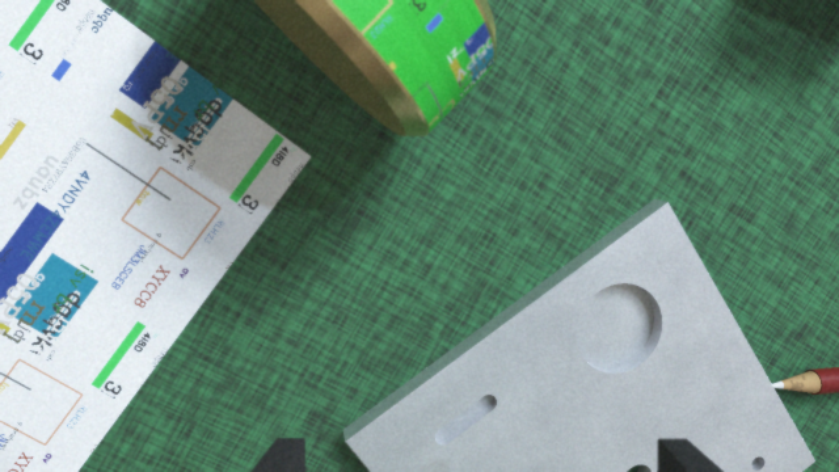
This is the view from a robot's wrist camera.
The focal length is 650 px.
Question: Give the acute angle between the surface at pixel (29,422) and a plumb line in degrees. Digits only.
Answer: 90

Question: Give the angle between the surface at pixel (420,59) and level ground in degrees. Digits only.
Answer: 36

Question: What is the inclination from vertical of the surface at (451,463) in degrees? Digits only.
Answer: 90

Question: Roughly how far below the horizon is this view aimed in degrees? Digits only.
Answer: 75

